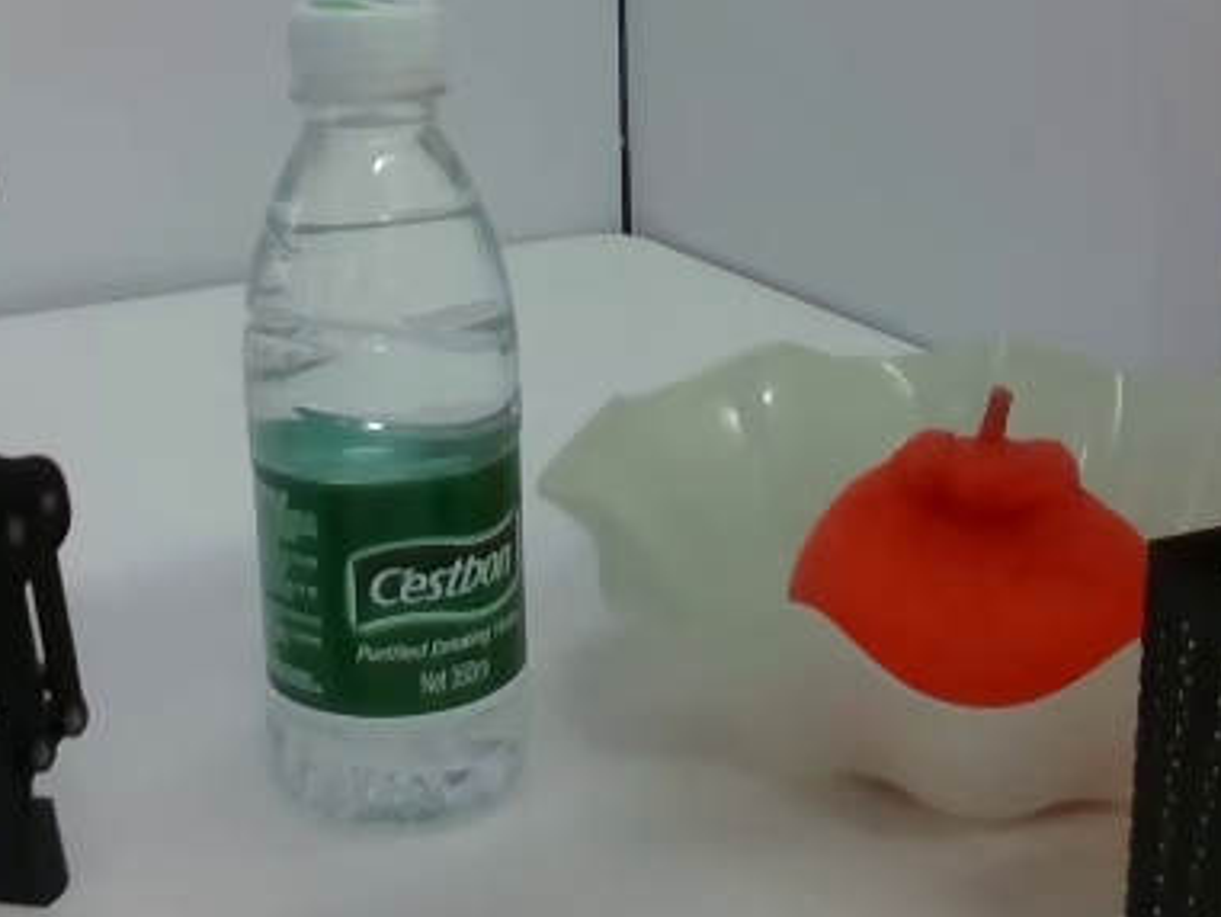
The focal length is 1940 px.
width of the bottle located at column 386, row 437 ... 57 millimetres
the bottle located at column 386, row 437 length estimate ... 177 millimetres
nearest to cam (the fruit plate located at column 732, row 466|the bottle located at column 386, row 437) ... The bottle
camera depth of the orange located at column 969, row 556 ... 430 millimetres
